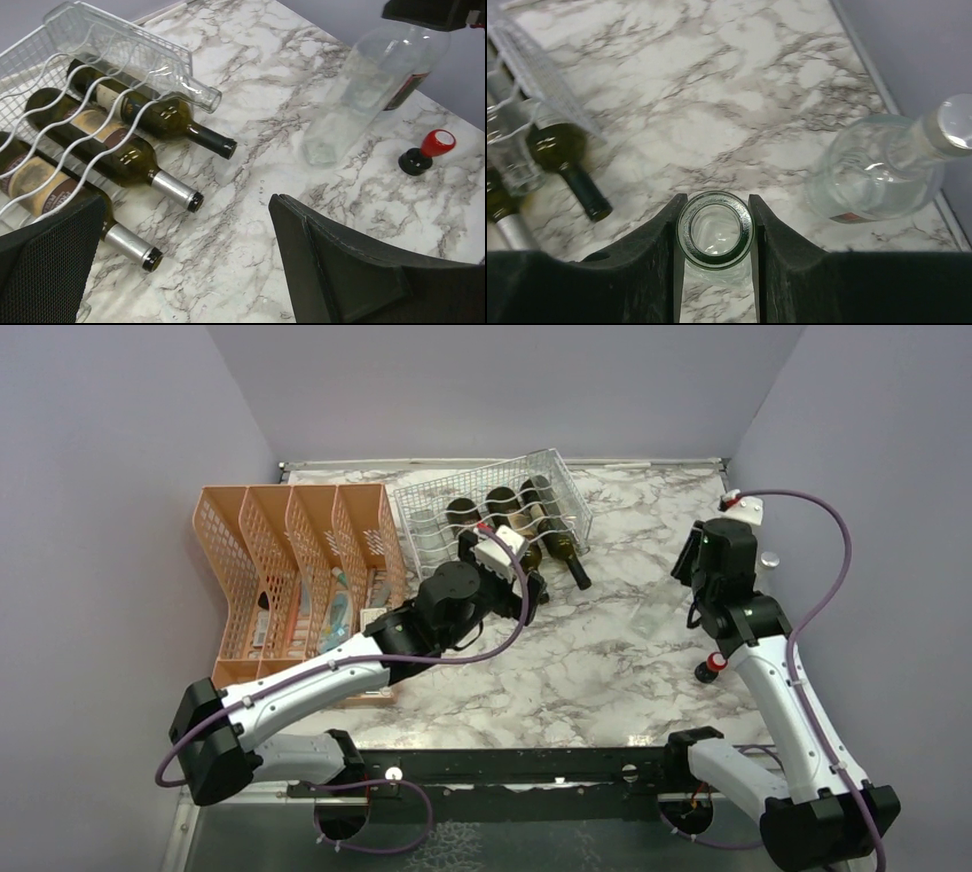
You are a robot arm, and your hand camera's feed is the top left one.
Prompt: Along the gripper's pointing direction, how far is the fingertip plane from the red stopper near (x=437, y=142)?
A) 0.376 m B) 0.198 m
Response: B

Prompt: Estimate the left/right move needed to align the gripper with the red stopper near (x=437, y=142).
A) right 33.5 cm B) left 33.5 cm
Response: A

